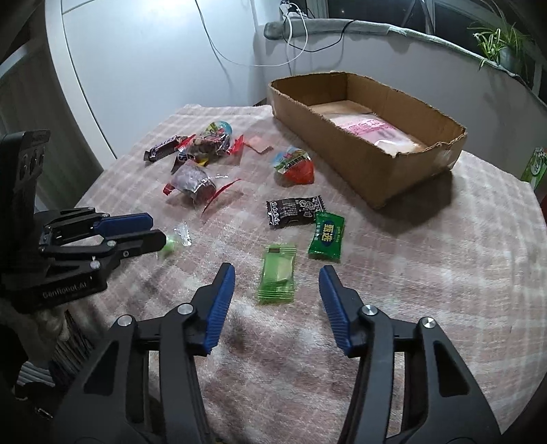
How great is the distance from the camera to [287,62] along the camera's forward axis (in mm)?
610

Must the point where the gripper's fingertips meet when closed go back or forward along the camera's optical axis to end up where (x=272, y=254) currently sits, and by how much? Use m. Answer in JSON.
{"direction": "forward", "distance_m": 0.032}

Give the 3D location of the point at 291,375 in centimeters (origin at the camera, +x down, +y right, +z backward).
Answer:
(9.9, 1.0, -10.3)

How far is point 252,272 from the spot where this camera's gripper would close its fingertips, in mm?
33

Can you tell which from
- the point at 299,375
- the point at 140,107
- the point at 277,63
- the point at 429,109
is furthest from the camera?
the point at 277,63

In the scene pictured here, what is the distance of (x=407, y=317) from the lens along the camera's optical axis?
0.113 m

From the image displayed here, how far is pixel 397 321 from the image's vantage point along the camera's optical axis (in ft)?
0.226

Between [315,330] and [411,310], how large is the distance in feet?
0.234

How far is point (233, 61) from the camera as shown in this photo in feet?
1.762

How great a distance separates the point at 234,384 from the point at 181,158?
0.266m

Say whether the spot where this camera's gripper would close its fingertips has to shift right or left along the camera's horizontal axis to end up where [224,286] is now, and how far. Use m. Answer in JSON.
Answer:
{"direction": "left", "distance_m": 0.025}

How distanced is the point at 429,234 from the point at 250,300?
0.542 ft

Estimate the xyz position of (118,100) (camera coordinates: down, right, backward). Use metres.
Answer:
(-0.241, -0.329, -0.300)

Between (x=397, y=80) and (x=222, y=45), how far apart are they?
1.796 feet

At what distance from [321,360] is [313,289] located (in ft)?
0.169

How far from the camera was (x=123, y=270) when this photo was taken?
0.165m

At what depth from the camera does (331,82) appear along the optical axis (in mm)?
320

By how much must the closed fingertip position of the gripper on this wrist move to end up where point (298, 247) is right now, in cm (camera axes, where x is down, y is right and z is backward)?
(-1.1, 1.7, -3.6)

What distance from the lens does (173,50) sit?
1.151ft

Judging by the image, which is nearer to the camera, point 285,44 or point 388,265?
point 388,265

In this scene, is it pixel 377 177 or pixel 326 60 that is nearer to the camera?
pixel 377 177

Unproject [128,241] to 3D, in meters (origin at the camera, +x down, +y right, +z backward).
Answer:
(0.020, -0.110, -0.130)

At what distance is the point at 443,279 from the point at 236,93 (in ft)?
2.390

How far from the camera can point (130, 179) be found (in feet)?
0.894

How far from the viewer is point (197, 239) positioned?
7.13 inches

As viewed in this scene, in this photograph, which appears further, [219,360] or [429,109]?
[429,109]

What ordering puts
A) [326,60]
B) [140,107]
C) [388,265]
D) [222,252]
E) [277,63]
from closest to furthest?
1. [388,265]
2. [222,252]
3. [140,107]
4. [326,60]
5. [277,63]
